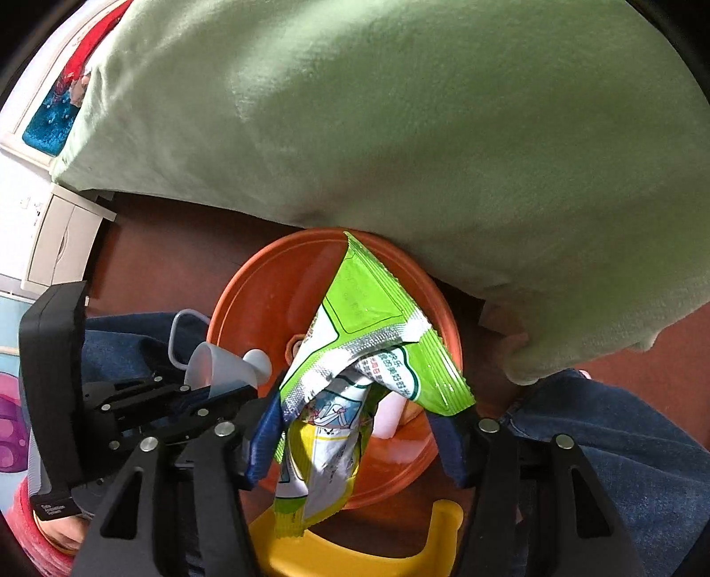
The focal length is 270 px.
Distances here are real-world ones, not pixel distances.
1. Between the spot at pixel (161, 304) and the spot at pixel (227, 253), what's the distance?
A string stretched from the spot at pixel (161, 304) to the spot at pixel (227, 253) would measure 0.338 m.
2. Between the spot at pixel (189, 173) and the spot at pixel (506, 394), what's the distance?
A string stretched from the spot at pixel (189, 173) to the spot at pixel (506, 394) would measure 0.527 m.
3. Between the spot at pixel (131, 354) and the spot at pixel (531, 318), what's the distance?
A string stretched from the spot at pixel (131, 354) to the spot at pixel (531, 318) would measure 0.363 m.
4. Estimate depth: the spot at pixel (161, 304).
The spot at pixel (161, 304) appears at a camera distance of 0.727 m.
5. Compare the depth of the spot at pixel (506, 394) and the spot at pixel (531, 318); which is closer to the camera?
From the camera's viewpoint, the closer of the spot at pixel (506, 394) and the spot at pixel (531, 318) is the spot at pixel (531, 318).
